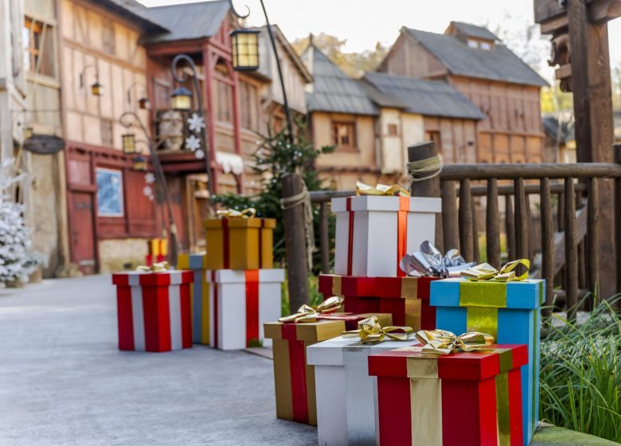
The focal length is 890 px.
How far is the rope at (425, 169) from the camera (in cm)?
469.1
